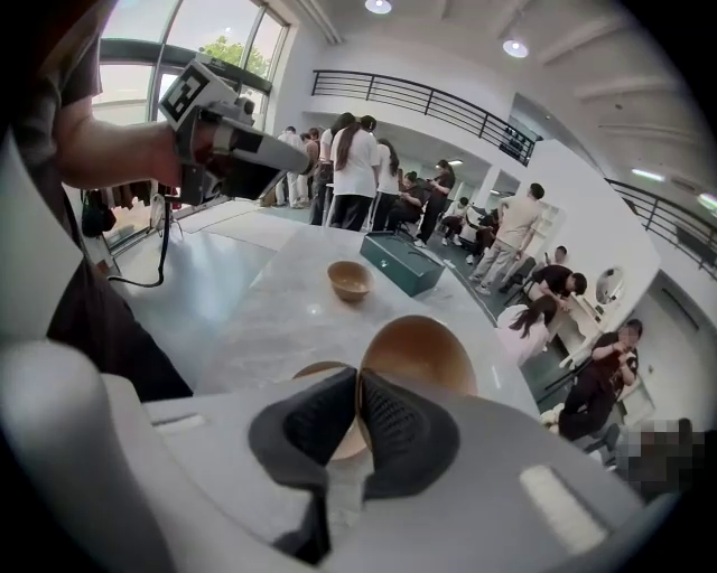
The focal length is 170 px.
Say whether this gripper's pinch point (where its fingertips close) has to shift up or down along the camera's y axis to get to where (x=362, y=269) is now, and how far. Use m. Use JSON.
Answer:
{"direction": "up", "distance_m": 0.096}

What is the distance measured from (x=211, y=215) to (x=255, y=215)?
84.4cm

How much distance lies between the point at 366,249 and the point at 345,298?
0.806 feet

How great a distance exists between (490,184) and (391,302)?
5.394 m

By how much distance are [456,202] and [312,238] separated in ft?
13.597

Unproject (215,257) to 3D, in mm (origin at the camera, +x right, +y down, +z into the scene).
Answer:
(-1546, -301, 1488)

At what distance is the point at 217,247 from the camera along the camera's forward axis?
1.626 metres

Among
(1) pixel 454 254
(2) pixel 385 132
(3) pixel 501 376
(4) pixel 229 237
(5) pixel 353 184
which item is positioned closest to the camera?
(3) pixel 501 376

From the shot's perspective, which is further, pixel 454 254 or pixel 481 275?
pixel 454 254

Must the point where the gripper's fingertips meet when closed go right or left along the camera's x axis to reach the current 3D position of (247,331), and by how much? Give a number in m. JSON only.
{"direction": "left", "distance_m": 0.193}

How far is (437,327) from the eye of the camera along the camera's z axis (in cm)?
14.3

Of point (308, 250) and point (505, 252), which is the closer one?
point (308, 250)

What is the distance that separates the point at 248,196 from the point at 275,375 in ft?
0.853

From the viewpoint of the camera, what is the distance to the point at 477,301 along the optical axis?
2124 millimetres

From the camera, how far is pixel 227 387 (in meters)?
0.185

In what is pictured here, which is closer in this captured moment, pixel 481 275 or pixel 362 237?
pixel 362 237

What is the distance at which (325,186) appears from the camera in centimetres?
210.5

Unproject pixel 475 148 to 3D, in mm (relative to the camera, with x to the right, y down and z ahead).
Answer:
(2989, -3542, 3095)

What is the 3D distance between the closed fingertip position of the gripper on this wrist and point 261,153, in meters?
0.202

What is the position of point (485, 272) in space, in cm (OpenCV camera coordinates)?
(208.0, -22.0, 239.8)

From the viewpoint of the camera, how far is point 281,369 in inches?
9.22

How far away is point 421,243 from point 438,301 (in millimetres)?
2877

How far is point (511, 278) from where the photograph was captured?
2409 millimetres

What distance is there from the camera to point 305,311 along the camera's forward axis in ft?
1.105

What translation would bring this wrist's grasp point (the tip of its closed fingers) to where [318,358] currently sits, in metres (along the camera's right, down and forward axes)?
(-0.061, 0.070, 0.160)

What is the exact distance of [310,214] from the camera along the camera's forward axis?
236.7 cm

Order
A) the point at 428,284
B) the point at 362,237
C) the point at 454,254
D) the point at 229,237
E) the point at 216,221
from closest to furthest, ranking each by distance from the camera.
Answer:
the point at 428,284, the point at 362,237, the point at 229,237, the point at 216,221, the point at 454,254
